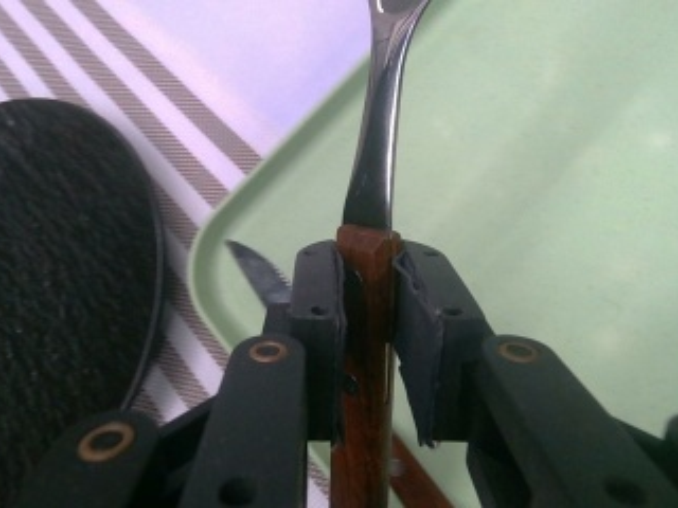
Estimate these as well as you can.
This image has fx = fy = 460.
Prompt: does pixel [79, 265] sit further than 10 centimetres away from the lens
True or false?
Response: True.

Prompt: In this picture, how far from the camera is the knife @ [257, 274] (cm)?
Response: 20.3

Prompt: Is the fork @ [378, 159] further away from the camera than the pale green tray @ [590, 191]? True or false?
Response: False.

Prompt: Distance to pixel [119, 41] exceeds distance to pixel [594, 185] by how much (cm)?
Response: 8.0

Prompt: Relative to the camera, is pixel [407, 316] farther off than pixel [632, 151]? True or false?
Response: False.

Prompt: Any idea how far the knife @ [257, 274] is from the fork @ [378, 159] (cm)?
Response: 11.5

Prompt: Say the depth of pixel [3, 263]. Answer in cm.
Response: 23.2

